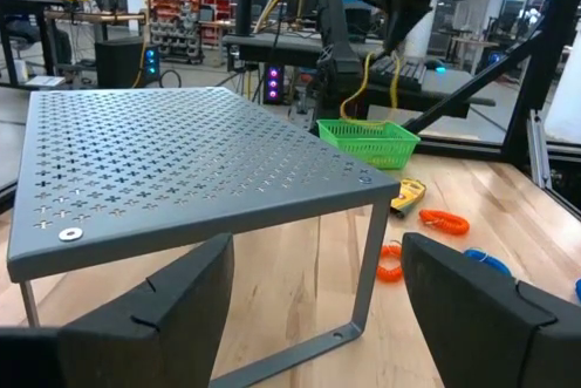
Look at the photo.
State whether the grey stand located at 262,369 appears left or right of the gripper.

left

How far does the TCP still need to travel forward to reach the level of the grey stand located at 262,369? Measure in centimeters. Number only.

10.7

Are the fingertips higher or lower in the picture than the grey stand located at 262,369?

higher

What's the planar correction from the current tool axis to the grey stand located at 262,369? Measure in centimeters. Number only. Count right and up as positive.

[-2.6, -16.0]

